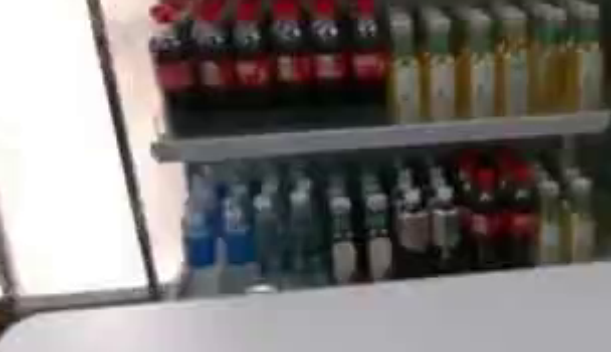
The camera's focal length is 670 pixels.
Tell me if the surface at (201, 149) is beyond 2 meters from the camera.
(A) Yes
(B) No
Answer:
B
How far into the scene is the surface at (419, 117), counting from the camera?
(A) 2.44 meters
(B) 4.62 meters
(C) 1.28 meters
Answer:
C
Check whether the distance from the camera to the surface at (278, 240) is below 3 meters.
(A) Yes
(B) No
Answer:
A
How far away does the surface at (115, 326) sit from the point where this was shot?
(A) 0.17 meters
(B) 0.30 meters
(C) 0.95 meters
(D) 0.54 meters
Answer:
D
Need to know the nearer one: the surface at (109, 214) or the surface at (595, 322).
(A) the surface at (109, 214)
(B) the surface at (595, 322)
Answer:
B
How much is the distance from the surface at (109, 214) to the surface at (278, 240)?
(A) 0.87 meters
(B) 1.31 meters
Answer:
A
